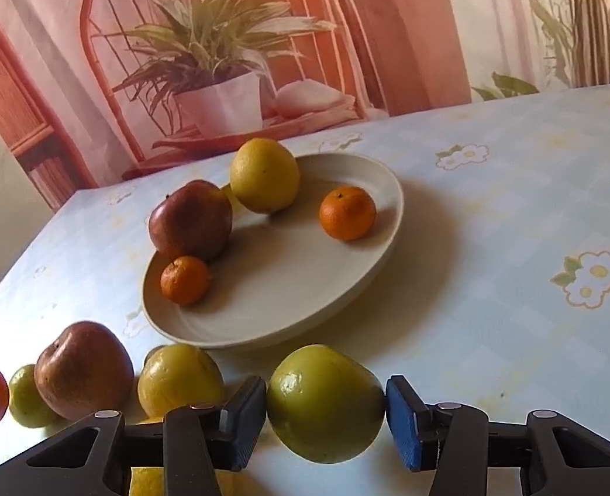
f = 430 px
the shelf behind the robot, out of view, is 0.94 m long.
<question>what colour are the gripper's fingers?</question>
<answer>black or dark grey</answer>
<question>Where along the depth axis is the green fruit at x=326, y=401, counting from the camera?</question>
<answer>0.127 m.</answer>
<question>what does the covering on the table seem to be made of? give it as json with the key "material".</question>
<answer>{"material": "fabric"}</answer>
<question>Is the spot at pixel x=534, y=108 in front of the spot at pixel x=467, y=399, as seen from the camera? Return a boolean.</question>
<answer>False</answer>
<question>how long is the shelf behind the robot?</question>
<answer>0.94 m</answer>
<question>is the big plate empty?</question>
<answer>no, there's fruit on it.</answer>
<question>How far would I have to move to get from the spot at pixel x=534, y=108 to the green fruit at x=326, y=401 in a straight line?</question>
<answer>0.362 m.</answer>
